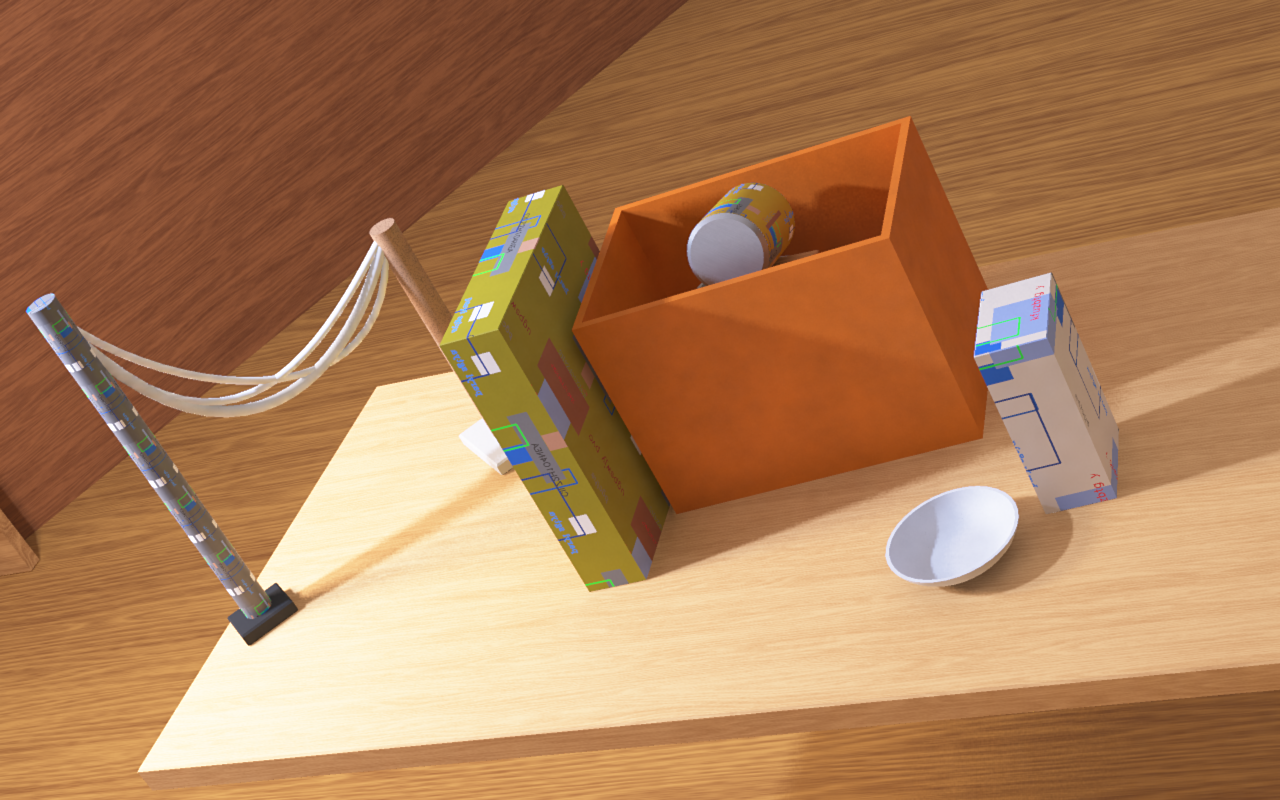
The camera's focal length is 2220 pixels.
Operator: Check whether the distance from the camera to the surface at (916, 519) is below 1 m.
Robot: no
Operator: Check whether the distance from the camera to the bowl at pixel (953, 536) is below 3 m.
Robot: yes
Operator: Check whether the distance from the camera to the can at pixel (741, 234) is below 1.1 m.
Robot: no
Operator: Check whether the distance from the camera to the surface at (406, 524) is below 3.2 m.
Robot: yes
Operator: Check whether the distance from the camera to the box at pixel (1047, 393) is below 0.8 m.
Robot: no
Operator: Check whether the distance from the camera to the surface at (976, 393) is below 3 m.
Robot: yes
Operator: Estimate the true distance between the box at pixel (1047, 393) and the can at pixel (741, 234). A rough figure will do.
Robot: about 0.3 m
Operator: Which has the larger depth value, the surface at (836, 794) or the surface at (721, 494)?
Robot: the surface at (836, 794)
